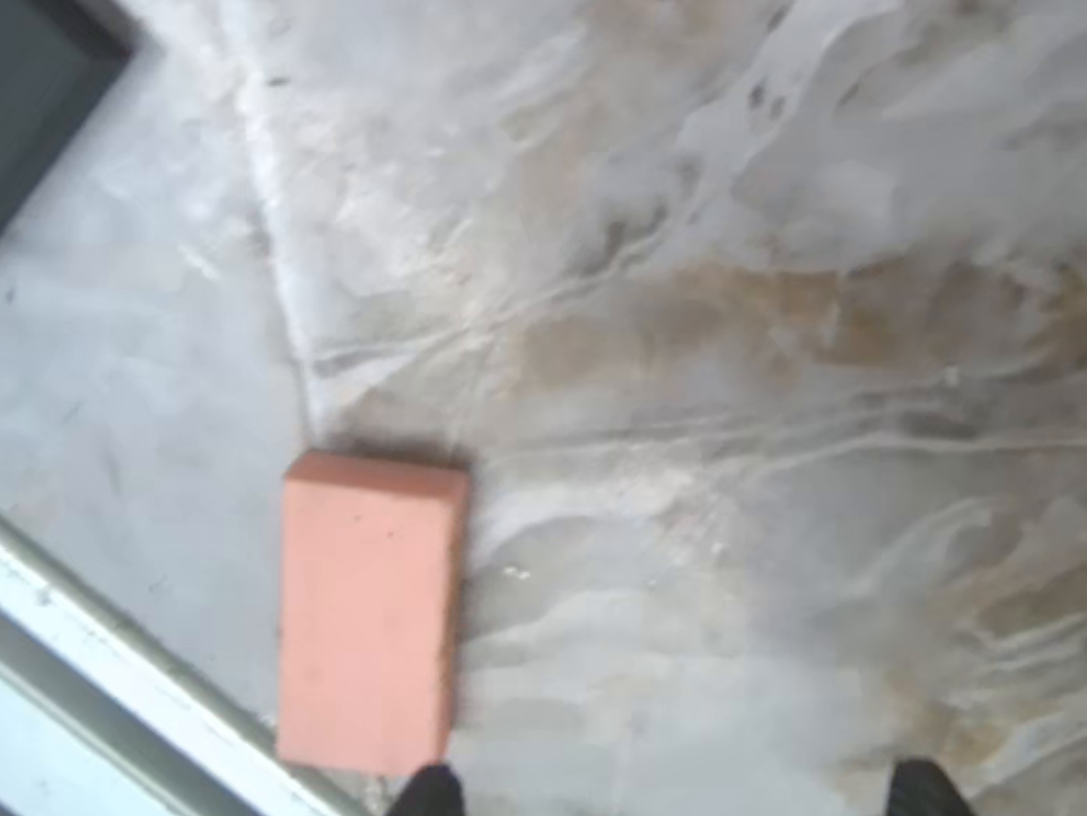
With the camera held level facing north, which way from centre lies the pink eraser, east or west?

west

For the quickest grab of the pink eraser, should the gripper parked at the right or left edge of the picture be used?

left

